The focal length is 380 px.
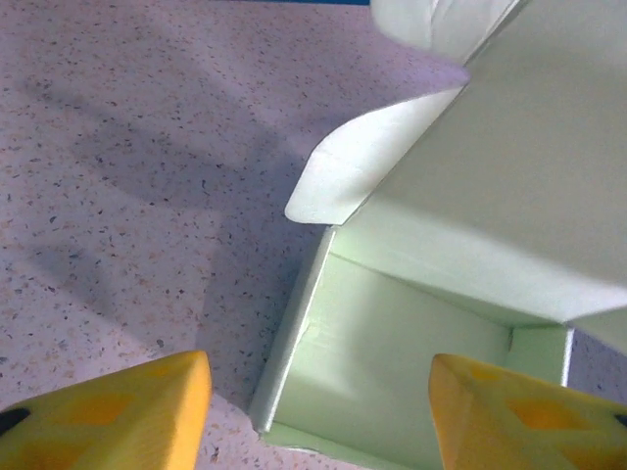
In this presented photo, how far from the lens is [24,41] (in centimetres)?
25.1

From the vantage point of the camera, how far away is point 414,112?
0.111 meters

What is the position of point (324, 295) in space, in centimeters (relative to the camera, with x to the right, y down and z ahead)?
(0.7, 3.6, 22.7)

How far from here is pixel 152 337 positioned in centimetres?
20.0

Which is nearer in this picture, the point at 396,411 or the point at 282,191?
the point at 396,411

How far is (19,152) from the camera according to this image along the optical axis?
0.219 metres

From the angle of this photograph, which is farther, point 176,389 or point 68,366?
point 68,366

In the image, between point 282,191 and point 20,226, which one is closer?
point 20,226

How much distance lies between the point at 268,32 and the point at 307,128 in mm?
107

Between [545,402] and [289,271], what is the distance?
184 mm

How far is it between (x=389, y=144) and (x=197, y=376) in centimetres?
8.9

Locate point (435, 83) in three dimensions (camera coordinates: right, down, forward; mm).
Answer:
(124, -153, 386)

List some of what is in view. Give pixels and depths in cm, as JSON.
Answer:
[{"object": "tray", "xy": [391, 362], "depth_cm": 22.8}]

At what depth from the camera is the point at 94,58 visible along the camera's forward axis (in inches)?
10.37

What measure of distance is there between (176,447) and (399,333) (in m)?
0.179

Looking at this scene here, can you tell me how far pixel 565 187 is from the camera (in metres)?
0.126

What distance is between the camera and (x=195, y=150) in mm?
258

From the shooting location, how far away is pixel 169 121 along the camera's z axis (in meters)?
0.261
